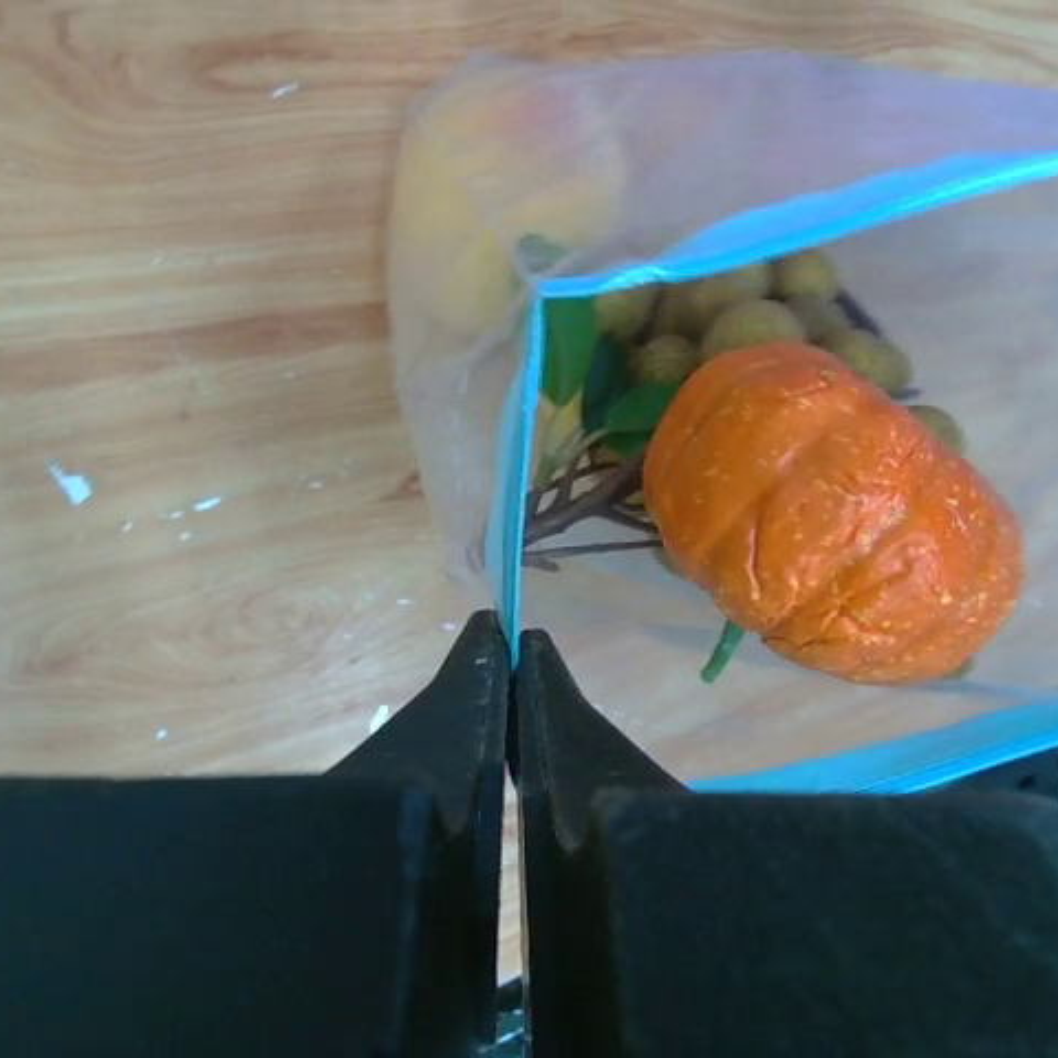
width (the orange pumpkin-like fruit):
49 millimeters.
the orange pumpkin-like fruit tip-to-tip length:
75 millimeters.
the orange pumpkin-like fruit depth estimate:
151 millimeters.
